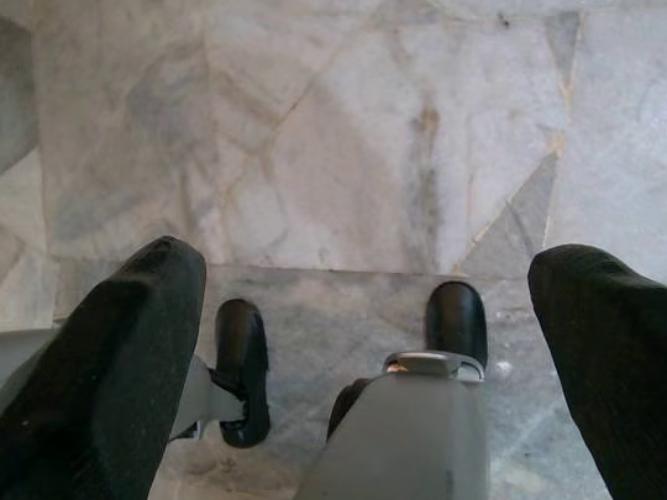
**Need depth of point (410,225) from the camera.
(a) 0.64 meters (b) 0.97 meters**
a

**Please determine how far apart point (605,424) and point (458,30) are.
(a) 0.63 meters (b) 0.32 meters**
a

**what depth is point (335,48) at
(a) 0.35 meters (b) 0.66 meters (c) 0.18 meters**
b

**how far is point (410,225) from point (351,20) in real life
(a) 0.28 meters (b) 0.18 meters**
a

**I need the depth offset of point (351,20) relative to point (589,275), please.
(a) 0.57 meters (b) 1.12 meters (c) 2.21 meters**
a

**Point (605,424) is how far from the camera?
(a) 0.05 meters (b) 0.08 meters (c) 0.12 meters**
b

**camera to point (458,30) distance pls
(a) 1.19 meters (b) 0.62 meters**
b

